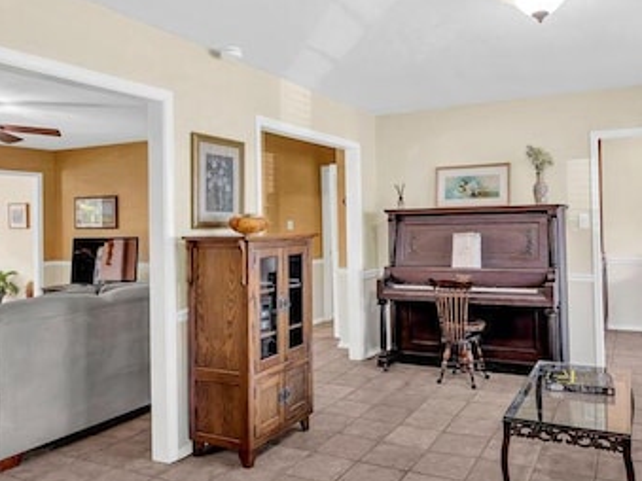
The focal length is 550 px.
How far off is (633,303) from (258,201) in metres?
4.84

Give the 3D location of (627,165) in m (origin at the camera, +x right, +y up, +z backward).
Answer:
(3.61, 0.88, -6.22)

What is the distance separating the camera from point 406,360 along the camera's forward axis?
536cm

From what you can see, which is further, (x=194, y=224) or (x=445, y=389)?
(x=445, y=389)

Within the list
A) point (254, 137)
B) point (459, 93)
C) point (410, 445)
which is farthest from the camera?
point (459, 93)

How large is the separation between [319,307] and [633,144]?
14.3ft

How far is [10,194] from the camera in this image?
8.49m

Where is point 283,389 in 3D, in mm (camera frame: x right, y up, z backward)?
(-223, -915, -3489)

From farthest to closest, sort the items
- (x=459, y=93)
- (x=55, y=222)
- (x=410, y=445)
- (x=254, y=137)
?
(x=55, y=222), (x=459, y=93), (x=254, y=137), (x=410, y=445)

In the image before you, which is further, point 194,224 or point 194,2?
point 194,224

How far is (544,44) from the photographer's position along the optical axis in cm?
349

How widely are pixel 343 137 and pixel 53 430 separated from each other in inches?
129

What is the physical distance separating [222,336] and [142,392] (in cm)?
122

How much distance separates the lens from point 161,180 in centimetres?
331

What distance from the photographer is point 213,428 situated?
11.0 ft

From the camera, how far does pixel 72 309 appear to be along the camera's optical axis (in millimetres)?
3643

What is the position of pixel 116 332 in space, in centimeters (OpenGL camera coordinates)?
(-139, -62, -392)

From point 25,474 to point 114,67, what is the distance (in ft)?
7.52

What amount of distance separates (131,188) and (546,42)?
222 inches

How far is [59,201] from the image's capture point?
8091 millimetres

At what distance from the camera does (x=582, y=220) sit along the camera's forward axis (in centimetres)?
482

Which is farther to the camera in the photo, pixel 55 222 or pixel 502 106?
pixel 55 222

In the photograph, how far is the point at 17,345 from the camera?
3.34 m
